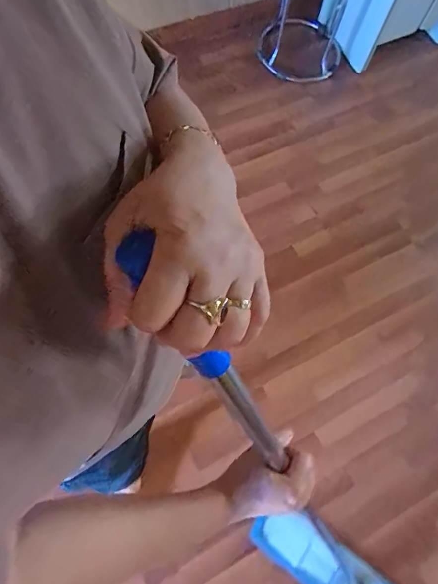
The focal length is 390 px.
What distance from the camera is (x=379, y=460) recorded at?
1.275 meters

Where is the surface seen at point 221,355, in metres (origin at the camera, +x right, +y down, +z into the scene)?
(0.003, 0.044, 0.280)

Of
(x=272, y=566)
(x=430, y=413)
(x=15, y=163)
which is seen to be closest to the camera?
(x=15, y=163)

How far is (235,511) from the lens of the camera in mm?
411

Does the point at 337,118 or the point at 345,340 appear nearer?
the point at 345,340

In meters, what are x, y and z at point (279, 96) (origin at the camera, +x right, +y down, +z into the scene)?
(0.283, -0.910, 1.715)

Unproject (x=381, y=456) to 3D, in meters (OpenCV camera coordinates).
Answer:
(0.528, 0.528, 1.277)

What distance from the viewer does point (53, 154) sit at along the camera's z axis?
21.8cm

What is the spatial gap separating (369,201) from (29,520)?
1.448 m

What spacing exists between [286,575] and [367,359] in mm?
656

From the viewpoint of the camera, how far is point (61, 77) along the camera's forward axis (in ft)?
0.702

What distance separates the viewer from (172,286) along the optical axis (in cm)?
19.4

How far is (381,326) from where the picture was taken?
1.304m

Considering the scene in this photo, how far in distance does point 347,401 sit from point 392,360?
0.679ft

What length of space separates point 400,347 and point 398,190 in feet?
2.020

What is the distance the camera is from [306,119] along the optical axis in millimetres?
1667

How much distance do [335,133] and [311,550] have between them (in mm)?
1461

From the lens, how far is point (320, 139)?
154.7cm

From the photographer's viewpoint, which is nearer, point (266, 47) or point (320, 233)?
point (320, 233)

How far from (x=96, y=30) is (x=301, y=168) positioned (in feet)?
4.691

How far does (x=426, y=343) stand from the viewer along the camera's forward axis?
131.8cm

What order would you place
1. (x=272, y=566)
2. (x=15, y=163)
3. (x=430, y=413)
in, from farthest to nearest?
(x=430, y=413)
(x=272, y=566)
(x=15, y=163)
